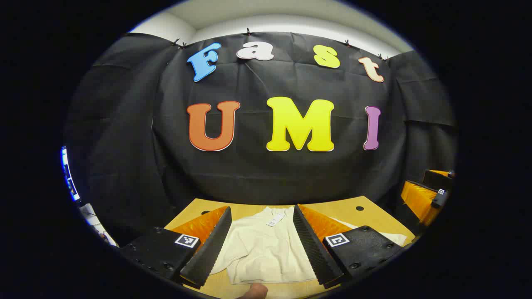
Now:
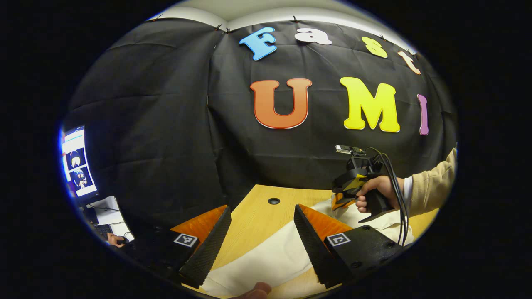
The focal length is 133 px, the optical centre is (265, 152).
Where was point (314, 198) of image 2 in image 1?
[242, 213]
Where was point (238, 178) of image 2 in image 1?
[182, 192]
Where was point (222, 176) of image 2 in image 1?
[168, 191]
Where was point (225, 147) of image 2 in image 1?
[168, 165]
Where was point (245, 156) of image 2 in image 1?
[183, 174]
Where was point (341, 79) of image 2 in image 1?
[269, 100]
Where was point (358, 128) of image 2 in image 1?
[282, 150]
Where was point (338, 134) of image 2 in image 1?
[263, 156]
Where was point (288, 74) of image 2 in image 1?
[221, 96]
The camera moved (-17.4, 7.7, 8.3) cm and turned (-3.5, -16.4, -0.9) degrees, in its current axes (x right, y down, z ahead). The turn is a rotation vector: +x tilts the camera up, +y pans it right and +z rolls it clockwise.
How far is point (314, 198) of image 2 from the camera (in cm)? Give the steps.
Same point in image 1: (242, 213)
Lens distortion: too large to triangulate
Estimated depth ~ 54.8 cm
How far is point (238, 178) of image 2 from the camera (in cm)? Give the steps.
Same point in image 1: (182, 192)
Lens distortion: too large to triangulate
Estimated depth ~ 82.0 cm
